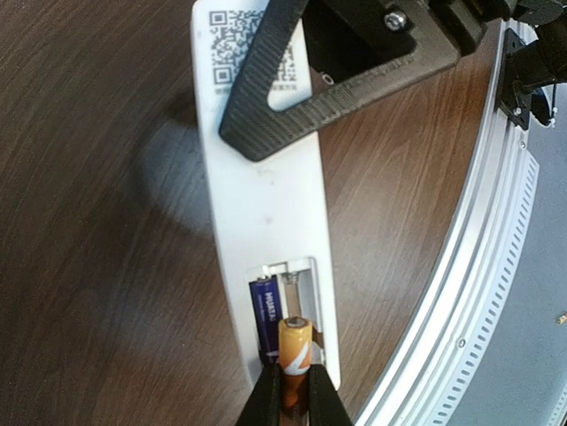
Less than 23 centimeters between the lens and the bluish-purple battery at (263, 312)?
yep
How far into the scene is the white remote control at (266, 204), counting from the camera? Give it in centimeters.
The white remote control at (266, 204) sits about 8.7 centimeters away.
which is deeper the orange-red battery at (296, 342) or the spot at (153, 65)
The spot at (153, 65) is further.
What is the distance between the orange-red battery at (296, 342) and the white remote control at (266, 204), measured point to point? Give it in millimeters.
They're about 42 millimeters apart.
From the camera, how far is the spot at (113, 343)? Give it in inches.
Roughly 8.0 inches.
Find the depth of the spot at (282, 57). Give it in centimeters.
Close to 7.4 centimeters.
